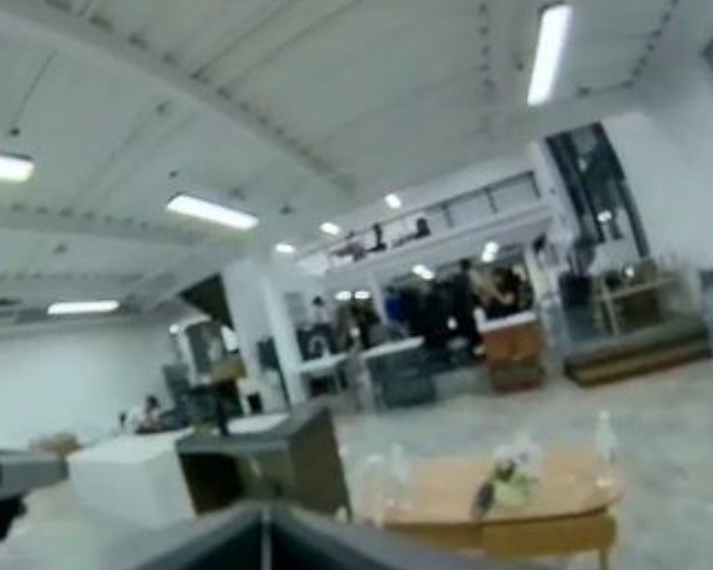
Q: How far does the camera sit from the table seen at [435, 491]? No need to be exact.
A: 1.1 meters
